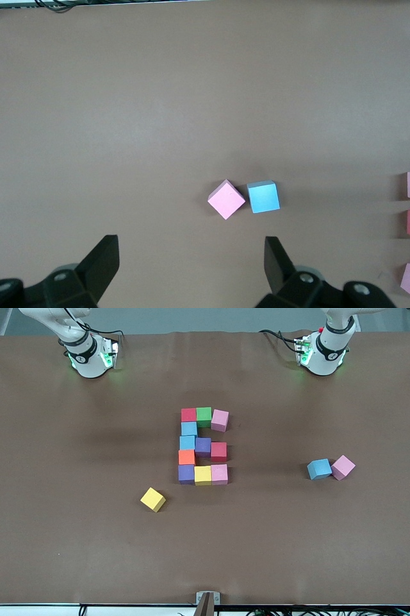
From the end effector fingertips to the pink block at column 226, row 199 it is 40.7 cm.
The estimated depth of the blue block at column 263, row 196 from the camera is 56.2 cm.
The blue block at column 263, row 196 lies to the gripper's right.
